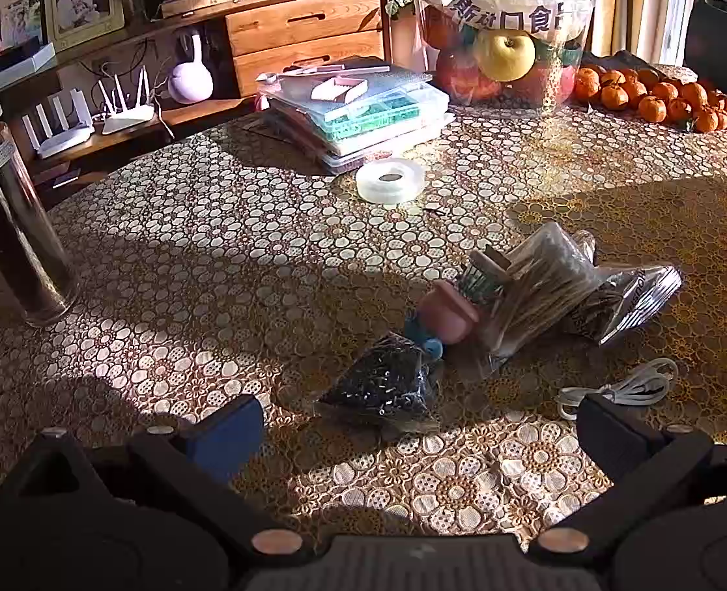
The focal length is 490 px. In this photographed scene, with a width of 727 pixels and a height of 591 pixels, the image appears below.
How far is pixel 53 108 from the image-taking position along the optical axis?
4.813 ft

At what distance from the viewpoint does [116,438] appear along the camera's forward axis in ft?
0.878

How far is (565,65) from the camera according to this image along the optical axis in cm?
48.6

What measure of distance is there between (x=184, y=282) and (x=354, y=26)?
138.6 cm

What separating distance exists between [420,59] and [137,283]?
4.954 feet

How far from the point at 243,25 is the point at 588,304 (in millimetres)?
1476

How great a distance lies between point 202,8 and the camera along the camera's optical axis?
1.362m

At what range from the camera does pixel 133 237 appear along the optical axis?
1.382 ft

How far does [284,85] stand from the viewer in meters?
0.491

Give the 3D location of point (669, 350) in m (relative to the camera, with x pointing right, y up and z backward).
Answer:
(0.192, -0.036, -0.264)

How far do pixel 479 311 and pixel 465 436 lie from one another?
0.234 feet

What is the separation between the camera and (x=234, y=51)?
4.567 ft

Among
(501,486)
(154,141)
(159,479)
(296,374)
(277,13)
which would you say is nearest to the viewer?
(159,479)

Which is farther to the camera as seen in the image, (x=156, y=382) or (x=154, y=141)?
(x=154, y=141)

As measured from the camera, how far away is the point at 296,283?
34.8 centimetres

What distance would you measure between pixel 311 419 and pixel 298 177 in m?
0.263

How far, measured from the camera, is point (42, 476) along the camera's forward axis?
2.92 inches

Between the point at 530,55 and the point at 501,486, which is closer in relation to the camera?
the point at 501,486

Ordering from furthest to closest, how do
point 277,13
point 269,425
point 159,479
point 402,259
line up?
1. point 277,13
2. point 402,259
3. point 269,425
4. point 159,479

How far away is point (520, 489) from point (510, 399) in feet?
0.186

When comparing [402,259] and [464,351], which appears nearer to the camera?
[464,351]

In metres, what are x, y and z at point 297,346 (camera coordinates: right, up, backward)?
(-0.042, -0.032, -0.306)

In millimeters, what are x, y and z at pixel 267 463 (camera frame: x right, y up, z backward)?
(-53, -90, -250)
